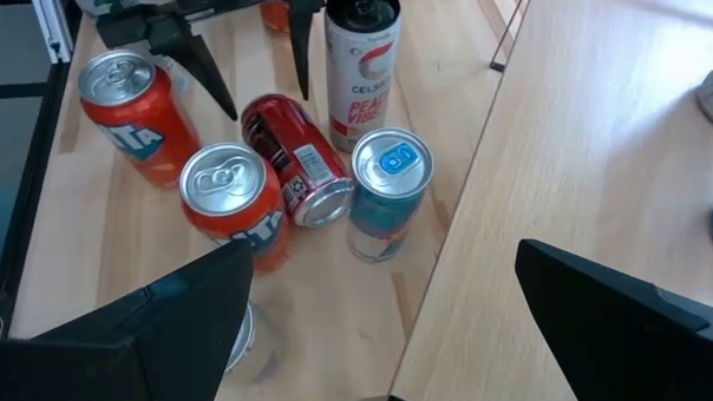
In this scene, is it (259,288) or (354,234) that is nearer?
(354,234)

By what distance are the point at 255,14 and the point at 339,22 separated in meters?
0.273

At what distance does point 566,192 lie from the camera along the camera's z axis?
22.3cm

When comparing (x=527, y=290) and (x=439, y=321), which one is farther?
(x=439, y=321)

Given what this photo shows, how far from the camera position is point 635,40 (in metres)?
0.286

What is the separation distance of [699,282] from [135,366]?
0.261m

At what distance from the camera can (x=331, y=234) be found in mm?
360

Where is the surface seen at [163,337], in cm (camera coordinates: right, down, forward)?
(-3.3, 2.3, 6.5)

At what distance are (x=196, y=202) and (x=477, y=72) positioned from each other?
36.7 cm

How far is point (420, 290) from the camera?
1.116 ft

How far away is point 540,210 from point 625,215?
0.050 meters

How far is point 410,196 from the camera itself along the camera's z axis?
0.234 m

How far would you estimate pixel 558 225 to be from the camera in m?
0.214

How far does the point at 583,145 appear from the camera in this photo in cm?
23.9

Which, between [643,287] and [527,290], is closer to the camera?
[643,287]

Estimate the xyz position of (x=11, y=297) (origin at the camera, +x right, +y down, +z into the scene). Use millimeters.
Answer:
(-291, 82, 323)

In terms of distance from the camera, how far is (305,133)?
1.089ft

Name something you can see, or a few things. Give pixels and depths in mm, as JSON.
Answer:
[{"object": "fallen red can", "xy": [296, 162], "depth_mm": 318}, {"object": "blue-topped can", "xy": [388, 191], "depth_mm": 235}, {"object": "white can", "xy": [362, 66], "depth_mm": 288}, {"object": "shelf", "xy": [596, 150], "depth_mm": 238}]
